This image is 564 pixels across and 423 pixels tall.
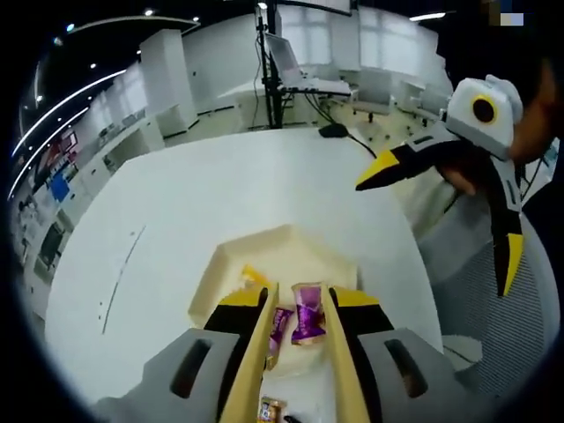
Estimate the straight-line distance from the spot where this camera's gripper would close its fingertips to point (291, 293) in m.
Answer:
0.120

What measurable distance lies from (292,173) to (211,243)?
23.7cm

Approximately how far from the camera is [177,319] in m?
0.197

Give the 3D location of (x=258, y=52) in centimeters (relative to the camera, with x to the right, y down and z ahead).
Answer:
(-80.7, -334.1, 287.3)

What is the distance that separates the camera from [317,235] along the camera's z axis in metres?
0.296

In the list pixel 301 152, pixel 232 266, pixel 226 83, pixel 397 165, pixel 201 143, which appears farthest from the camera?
pixel 226 83

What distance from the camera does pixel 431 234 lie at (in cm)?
25.2

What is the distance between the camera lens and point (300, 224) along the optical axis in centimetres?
31.6

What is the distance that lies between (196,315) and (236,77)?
4578 millimetres

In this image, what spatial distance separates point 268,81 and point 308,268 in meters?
1.589

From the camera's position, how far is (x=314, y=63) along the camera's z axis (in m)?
3.195

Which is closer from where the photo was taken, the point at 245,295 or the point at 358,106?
the point at 245,295

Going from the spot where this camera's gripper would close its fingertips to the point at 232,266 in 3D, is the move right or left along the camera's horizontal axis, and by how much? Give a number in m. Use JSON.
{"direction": "left", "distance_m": 0.093}

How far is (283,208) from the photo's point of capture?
1.136ft

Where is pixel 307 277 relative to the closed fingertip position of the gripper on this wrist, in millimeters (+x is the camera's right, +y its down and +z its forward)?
(17, 42, 118)

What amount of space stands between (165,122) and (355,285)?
4344 mm

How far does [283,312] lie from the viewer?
197 mm

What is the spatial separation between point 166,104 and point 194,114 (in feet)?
2.505

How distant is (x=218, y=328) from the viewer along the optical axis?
2.44 inches

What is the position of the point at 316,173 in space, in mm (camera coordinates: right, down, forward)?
(47, -81, 419)

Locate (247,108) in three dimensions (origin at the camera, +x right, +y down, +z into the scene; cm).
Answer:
(-59.4, -120.8, 196.5)

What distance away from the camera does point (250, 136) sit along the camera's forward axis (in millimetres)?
613

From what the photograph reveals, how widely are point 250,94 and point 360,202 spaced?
6.338ft

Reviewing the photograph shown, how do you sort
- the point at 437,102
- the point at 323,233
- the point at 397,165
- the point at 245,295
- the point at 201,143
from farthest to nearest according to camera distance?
the point at 437,102 → the point at 201,143 → the point at 323,233 → the point at 397,165 → the point at 245,295

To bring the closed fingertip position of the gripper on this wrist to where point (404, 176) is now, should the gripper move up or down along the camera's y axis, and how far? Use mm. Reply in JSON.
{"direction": "up", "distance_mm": 82}

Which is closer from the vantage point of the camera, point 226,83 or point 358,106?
point 358,106

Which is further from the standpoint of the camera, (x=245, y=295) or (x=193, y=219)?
(x=193, y=219)
